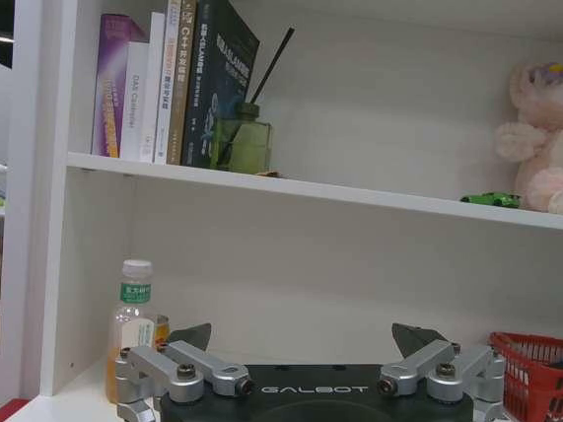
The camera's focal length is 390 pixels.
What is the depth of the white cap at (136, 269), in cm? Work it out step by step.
Physical span ≈ 4.0 cm
Edges: (122, 269), (152, 269)
Span in the image = 152 - 122 = 30 px
Depth = focal length · physical span / span in the image = 390 · 4.0 / 30 = 52.0 cm
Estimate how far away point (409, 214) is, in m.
0.75
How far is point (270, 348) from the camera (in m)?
0.79
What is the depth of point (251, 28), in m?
0.72
